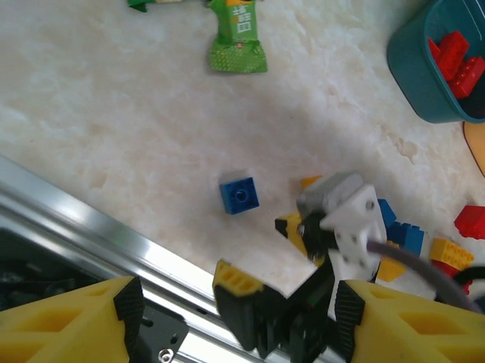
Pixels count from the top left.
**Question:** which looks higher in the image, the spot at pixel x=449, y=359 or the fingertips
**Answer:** the fingertips

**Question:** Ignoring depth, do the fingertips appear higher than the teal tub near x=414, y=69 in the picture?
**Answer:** no

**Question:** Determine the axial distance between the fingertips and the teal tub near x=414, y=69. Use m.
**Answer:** 0.327

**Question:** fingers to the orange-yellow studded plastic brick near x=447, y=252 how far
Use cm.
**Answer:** 44.8

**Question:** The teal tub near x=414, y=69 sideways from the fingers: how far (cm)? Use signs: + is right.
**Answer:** +21.9

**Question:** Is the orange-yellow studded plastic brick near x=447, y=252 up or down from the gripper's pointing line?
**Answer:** down

